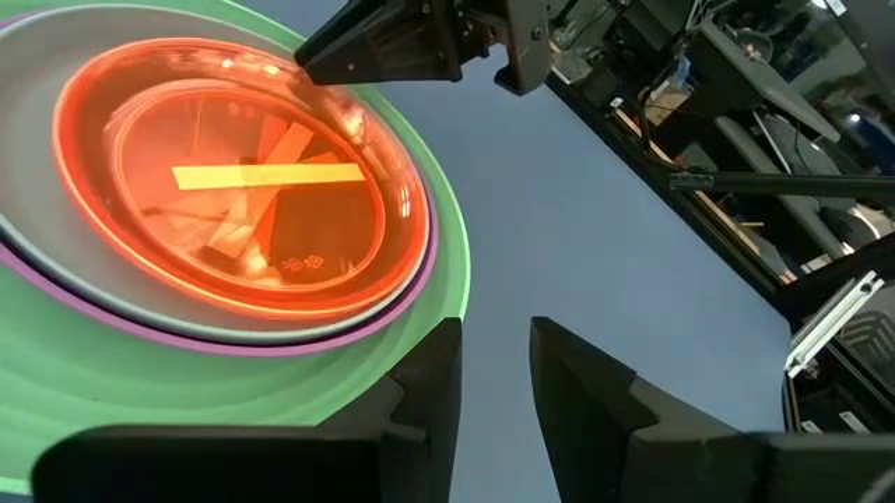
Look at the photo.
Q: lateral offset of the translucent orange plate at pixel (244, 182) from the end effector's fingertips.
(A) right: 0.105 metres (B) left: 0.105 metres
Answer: B
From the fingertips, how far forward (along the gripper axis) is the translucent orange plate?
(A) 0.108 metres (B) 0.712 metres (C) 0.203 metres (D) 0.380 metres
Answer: A
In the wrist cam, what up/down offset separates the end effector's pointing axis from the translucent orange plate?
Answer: Up: 0.017 metres.
